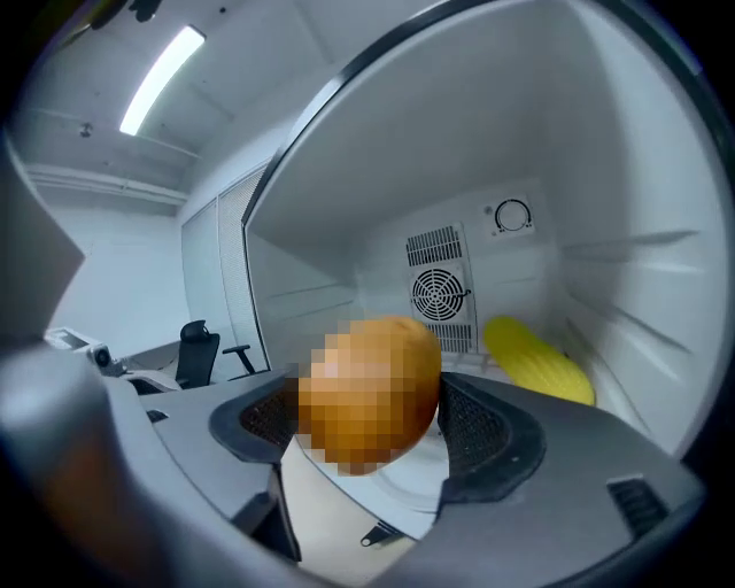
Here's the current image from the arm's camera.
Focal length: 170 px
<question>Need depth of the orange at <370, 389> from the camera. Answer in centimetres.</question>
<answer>6.2</answer>
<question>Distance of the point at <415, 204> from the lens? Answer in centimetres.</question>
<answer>23.0</answer>
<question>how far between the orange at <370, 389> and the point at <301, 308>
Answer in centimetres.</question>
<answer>24.4</answer>
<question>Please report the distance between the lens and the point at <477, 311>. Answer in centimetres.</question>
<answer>22.2</answer>
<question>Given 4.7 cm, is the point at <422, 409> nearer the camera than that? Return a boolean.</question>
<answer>False</answer>
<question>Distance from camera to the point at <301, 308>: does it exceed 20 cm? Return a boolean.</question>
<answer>True</answer>
